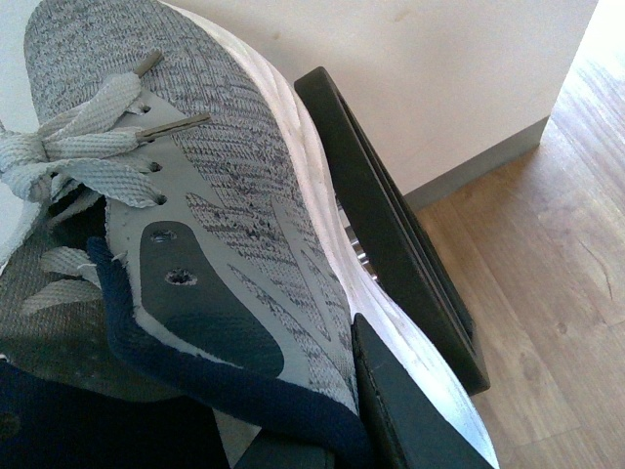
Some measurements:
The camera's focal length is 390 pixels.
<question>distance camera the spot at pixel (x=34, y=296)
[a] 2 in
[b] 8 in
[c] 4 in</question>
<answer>c</answer>
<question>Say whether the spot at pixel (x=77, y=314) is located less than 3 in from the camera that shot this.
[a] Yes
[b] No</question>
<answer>b</answer>
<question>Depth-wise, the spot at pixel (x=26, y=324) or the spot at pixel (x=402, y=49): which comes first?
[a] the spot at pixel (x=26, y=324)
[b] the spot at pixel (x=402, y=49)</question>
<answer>a</answer>
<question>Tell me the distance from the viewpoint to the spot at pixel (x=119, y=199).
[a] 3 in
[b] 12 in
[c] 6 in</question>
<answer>a</answer>
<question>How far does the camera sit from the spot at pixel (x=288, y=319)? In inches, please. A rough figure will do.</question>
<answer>3 in</answer>
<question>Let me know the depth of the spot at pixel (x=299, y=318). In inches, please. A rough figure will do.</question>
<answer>3 in</answer>
